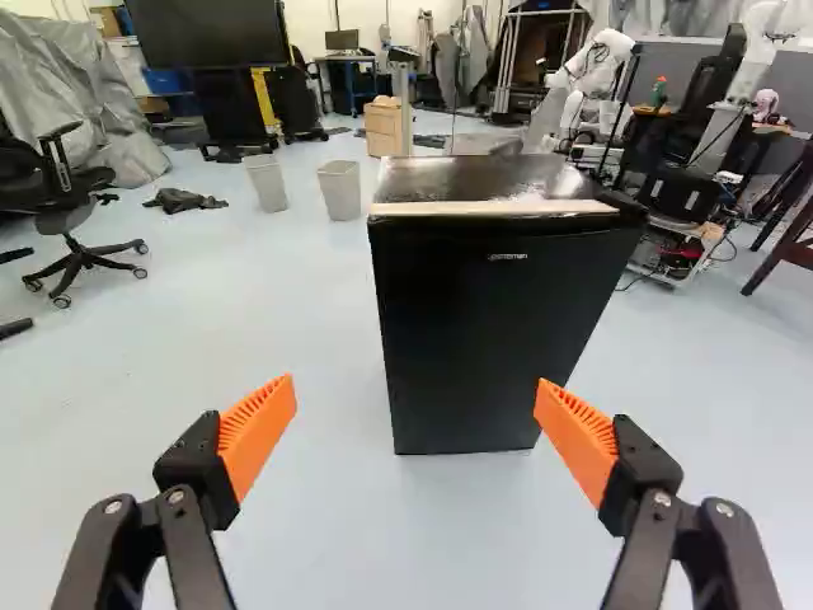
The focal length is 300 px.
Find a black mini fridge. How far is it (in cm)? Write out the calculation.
Position in the image: (489, 324)
Endpoints: (377, 307), (610, 297)
Span in the image = √((610 − 377)² + (307 − 297)²) = 233 px
Real span ≈ 46.2 cm
Depth = focal length × real span ÷ span in the image = 300 × 46.2 ÷ 233 = 59.5 cm
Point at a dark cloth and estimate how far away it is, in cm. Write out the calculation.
Position in the image: (186, 200)
Endpoints: (146, 200), (226, 200)
Span in the image = 226 − 146 = 80 px
Real span ≈ 70.6 cm
Depth = focal length × real span ÷ span in the image = 300 × 70.6 ÷ 80 = 264.8 cm
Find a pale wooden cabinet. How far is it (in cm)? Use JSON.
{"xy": [384, 128], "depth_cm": 336.9}
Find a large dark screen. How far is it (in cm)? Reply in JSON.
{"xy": [208, 33], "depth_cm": 280.4}
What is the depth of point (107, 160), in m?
2.98
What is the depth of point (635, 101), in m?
2.65
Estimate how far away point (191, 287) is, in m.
1.70
